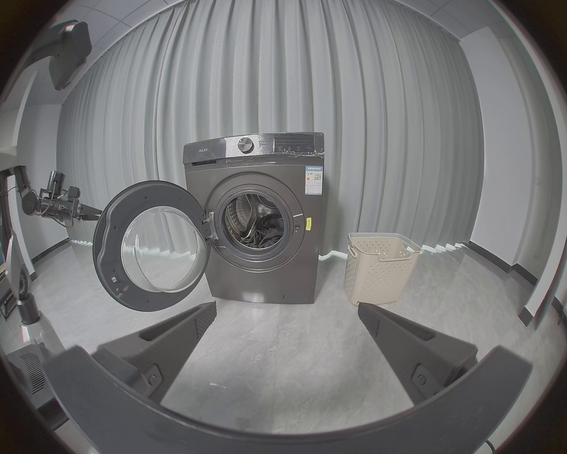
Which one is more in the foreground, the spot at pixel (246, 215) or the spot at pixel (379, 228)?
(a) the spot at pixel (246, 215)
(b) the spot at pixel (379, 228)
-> a
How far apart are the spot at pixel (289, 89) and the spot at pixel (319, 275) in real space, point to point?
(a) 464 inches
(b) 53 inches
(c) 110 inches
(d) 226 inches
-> b
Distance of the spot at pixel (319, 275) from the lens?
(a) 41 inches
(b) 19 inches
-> a
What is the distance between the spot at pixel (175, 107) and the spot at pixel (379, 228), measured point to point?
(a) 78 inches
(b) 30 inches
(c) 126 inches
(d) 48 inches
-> a
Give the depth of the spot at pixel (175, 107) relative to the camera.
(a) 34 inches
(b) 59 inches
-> a
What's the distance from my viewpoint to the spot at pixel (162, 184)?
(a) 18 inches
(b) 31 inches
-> a
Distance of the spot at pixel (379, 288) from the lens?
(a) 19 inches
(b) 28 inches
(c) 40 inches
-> b
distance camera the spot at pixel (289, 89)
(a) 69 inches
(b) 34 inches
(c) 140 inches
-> b
